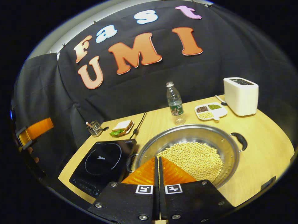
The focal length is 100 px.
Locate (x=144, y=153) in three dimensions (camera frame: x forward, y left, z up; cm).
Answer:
(27.9, 1.4, -14.2)

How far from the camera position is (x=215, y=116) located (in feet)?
1.26

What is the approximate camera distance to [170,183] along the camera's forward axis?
0.07 m

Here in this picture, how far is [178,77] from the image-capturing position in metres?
0.68

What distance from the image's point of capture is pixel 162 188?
66mm

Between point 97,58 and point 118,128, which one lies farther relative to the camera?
point 97,58

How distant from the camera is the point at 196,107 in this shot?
0.53 meters

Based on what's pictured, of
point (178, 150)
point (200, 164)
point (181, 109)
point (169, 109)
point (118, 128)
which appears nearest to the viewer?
point (200, 164)

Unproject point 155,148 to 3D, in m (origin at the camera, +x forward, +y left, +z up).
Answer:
(0.312, -0.020, -0.136)

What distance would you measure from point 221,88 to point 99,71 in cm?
105.8

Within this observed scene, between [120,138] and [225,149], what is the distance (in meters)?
0.50

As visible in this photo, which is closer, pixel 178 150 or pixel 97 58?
pixel 178 150

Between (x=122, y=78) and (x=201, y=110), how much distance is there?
63.2cm

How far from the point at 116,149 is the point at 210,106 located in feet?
1.76

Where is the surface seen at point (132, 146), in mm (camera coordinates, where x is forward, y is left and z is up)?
(356, 65, -147)

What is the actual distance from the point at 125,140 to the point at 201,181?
382mm

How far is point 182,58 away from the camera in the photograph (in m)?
0.60

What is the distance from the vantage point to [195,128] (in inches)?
11.86

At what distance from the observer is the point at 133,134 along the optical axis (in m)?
0.48

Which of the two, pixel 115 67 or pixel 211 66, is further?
pixel 115 67

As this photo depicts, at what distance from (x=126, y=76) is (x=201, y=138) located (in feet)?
2.28

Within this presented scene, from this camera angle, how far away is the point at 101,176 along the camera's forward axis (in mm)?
238

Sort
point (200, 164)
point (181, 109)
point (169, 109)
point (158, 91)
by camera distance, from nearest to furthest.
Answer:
1. point (200, 164)
2. point (181, 109)
3. point (169, 109)
4. point (158, 91)
